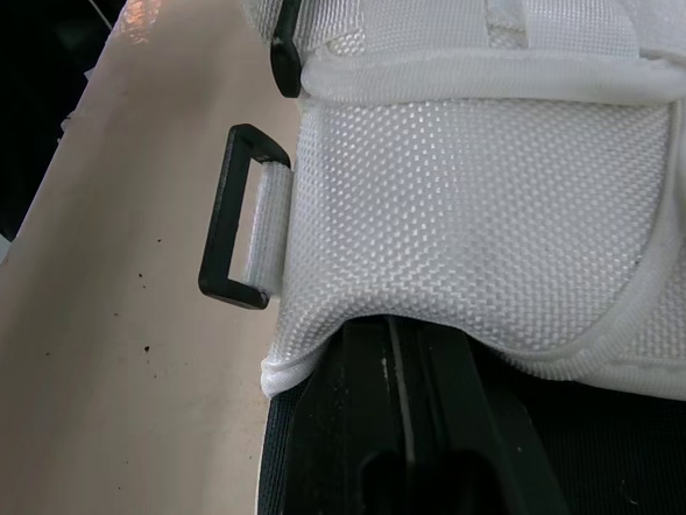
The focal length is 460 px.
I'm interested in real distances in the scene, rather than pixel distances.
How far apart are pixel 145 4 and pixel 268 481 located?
0.873 feet

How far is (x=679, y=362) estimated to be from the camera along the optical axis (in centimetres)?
7.2

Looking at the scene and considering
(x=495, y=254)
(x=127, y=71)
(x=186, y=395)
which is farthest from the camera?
(x=127, y=71)

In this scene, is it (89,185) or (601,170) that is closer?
(601,170)

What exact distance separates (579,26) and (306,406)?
8.1 cm

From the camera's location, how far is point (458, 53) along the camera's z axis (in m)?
0.079

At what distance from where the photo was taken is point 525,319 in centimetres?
6.5

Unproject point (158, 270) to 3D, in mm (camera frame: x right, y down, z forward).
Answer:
(-60, 4, 149)

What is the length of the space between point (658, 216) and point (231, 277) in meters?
0.075

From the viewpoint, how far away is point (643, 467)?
0.084 metres

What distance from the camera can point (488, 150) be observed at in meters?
0.074

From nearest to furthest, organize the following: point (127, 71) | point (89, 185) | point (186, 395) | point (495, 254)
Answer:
point (495, 254)
point (186, 395)
point (89, 185)
point (127, 71)

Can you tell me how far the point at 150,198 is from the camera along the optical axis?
0.169 m

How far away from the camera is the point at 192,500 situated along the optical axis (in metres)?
0.107

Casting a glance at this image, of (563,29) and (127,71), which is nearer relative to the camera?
(563,29)

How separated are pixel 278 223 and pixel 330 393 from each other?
38 millimetres

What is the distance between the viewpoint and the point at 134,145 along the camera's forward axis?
18.8 cm

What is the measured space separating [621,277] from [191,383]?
0.351ft

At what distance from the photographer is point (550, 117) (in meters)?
0.077

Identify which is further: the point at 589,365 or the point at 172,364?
the point at 172,364

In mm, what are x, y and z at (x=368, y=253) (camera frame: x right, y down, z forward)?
(4, -1, 68)

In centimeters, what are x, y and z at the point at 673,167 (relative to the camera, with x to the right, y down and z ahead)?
(5.7, -1.6, 7.7)

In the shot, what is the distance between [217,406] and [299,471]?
0.240 ft
